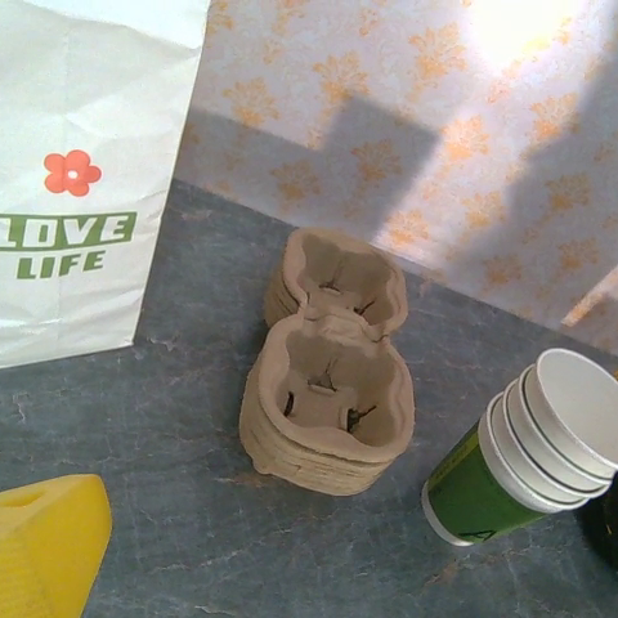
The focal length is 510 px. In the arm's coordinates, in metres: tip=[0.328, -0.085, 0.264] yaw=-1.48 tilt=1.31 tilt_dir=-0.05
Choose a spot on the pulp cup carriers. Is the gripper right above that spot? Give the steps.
Pulp cup carriers: at (327, 386)
Spot straight below the gripper: below the picture
Offset right in the picture ≈ 0.076 m
Offset up in the picture ≈ 0.193 m
Picture right, in the arm's axes = (cos(yaw), sin(yaw)) = (cos(-1.48), sin(-1.48)) = (0.091, -0.996)
Picture up, in the arm's axes = (-sin(yaw), cos(yaw)) = (0.996, 0.091)
Move = offset right · picture right + offset up · picture up = 0.076 · (0.091, -0.996) + 0.193 · (0.996, 0.091) = (0.199, -0.058) m
Goal = tip + move = (0.328, -0.085) + (0.199, -0.058) = (0.527, -0.143) m
Length of the move = √(0.199² + (-0.058)²) = 0.207 m
Lined up (within 0.02 m)? 0.207 ≥ 0.02, so no
